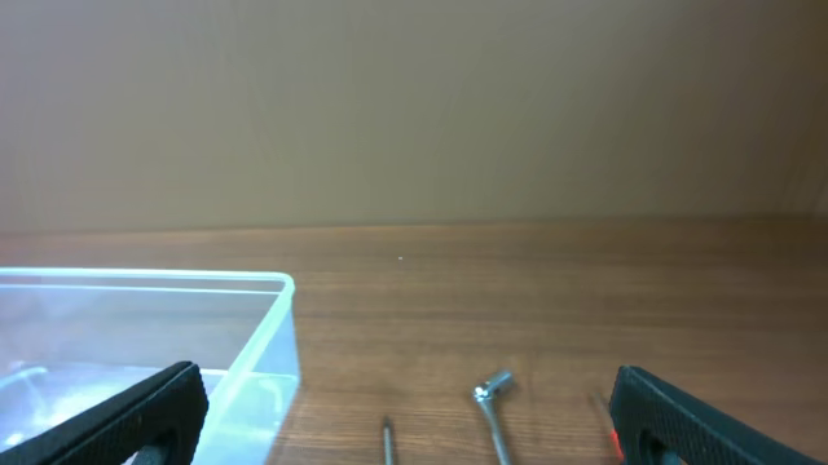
The depth of the small metal socket wrench at (493, 388) is 32.4 centimetres.
In the photo, the small metal socket wrench at (493, 388) is found to the right of the gripper.
